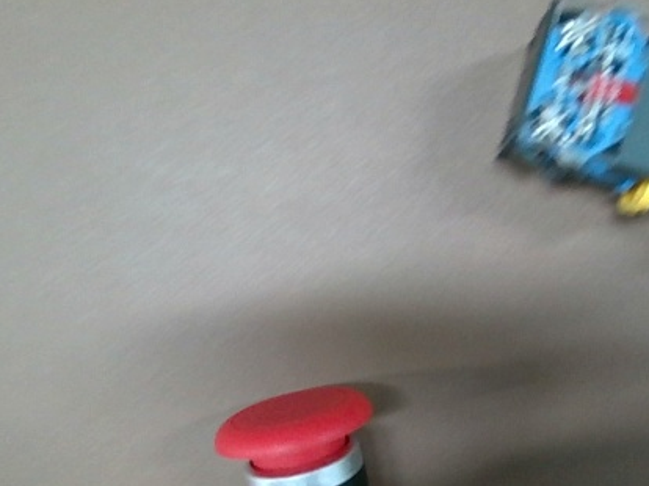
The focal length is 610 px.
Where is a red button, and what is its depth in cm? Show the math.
Location: (292, 433)
Edge pixels: (218, 452), (370, 414)
Size in the image = sqrt((370 - 218)**2 + (452 - 414)**2) = 157 px
Real size ~ 3.7 cm
Depth = focal length * real size / size in the image = 610 * 3.7 / 157 = 14.4 cm
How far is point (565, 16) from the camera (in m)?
0.129
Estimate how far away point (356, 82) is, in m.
0.165
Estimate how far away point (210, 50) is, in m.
0.164
